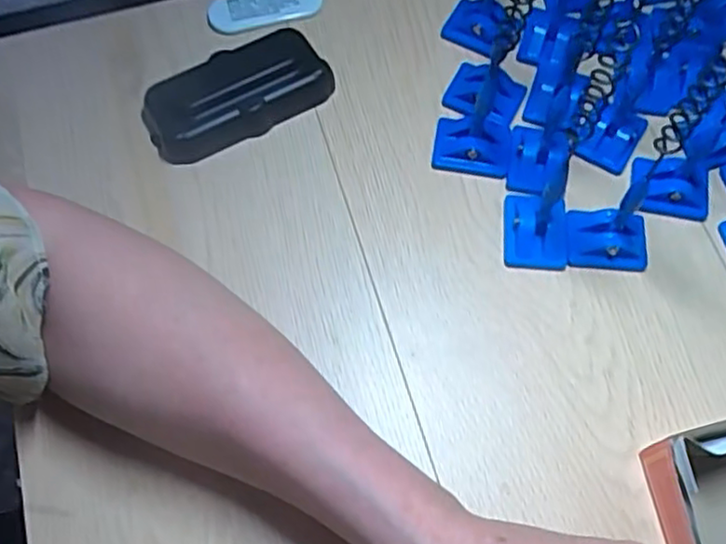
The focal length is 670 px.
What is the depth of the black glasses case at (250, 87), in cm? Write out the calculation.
Endpoints: (150, 140), (319, 55)
Real size ~ 11.3 cm
Size in the image = sqrt((319 - 150)**2 + (140 - 55)**2) = 189 px
Depth = focal length * real size / size in the image = 670 * 11.3 / 189 = 40.1 cm
